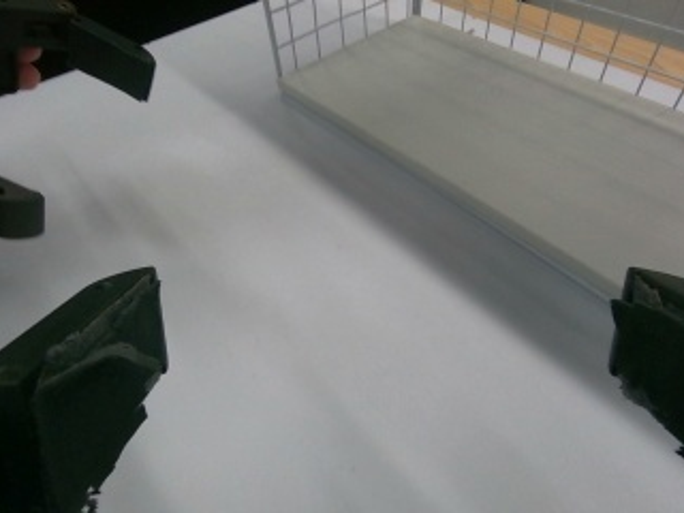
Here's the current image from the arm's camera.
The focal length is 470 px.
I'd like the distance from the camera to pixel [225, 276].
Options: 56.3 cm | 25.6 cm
25.6 cm
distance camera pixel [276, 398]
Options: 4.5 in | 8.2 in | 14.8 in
8.2 in
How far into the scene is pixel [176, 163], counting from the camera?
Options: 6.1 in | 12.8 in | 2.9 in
12.8 in
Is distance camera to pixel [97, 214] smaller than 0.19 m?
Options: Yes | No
No
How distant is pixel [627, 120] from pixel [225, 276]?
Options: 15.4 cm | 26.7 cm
26.7 cm
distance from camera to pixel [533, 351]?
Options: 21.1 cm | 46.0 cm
21.1 cm
